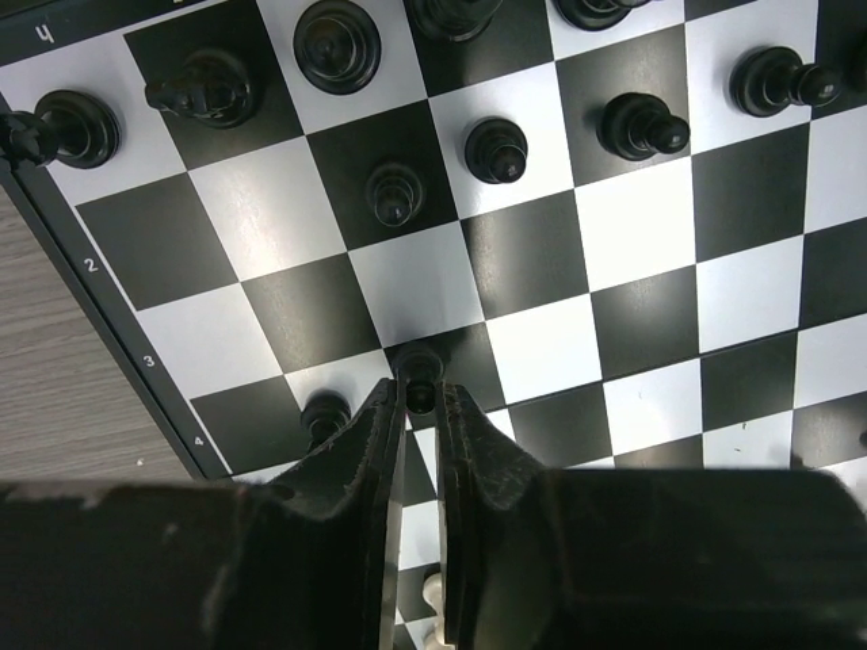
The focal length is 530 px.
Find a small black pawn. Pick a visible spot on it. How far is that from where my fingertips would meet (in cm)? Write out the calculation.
Where the fingertips would meet: at (422, 393), depth ≈ 14.9 cm
Small black pawn: at (640, 129), depth ≈ 12.3 cm
Forward = object depth - fingertip depth = 12.3 - 14.9 = -2.6 cm
Right of the fingertips ≈ 5.1 cm
Down from the fingertips ≈ -6.5 cm
Total distance = sqrt(forward^2 + right^2 + down^2) = sqrt((-2.6)^2 + 5.1^2 + (-6.5)^2) = 8.7 cm
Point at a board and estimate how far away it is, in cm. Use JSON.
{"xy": [660, 312], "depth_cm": 15.8}
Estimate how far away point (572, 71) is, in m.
0.13
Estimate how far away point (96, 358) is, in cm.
17.2
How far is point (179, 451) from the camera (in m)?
0.17
